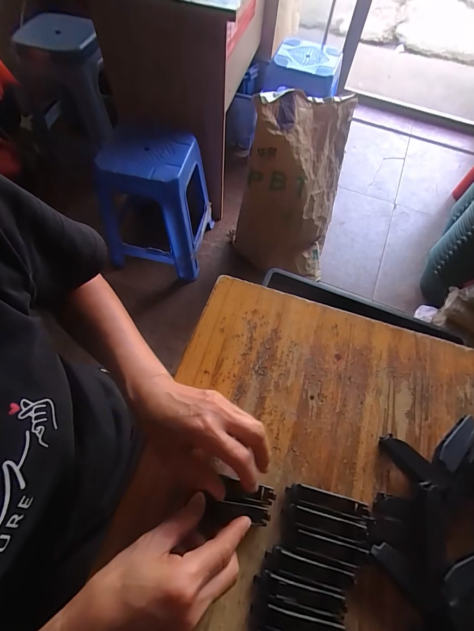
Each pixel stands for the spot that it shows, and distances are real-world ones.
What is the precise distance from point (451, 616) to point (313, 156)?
1.047 metres

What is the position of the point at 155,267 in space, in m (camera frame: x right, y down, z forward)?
(-0.328, -0.193, 1.274)

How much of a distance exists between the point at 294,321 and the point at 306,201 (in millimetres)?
800

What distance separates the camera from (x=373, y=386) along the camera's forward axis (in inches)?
14.45

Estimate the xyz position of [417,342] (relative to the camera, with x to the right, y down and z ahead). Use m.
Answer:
(0.223, 0.033, 0.393)

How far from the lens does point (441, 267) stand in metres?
1.192

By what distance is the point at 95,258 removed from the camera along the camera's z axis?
0.316 metres

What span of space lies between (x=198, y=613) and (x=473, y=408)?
34.2cm

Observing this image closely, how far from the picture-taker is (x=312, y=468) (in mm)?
324

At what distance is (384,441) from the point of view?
0.328 metres

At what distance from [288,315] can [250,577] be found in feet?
0.880

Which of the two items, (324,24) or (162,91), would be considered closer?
(162,91)

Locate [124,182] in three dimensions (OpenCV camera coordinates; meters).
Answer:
(-0.339, -0.402, 0.961)

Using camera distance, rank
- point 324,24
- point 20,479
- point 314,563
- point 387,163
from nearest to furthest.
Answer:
point 20,479
point 314,563
point 387,163
point 324,24

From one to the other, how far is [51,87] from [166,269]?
786 millimetres

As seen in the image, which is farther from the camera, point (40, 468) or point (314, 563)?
point (314, 563)

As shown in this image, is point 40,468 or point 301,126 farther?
point 301,126

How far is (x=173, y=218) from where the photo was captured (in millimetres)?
1036

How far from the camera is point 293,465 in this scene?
32.4cm

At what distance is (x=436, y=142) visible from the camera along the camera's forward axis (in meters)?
1.899

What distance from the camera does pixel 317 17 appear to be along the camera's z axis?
1976 mm

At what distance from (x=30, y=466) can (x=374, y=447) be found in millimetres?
312

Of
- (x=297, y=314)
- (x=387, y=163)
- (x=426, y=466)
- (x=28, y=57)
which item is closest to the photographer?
(x=426, y=466)
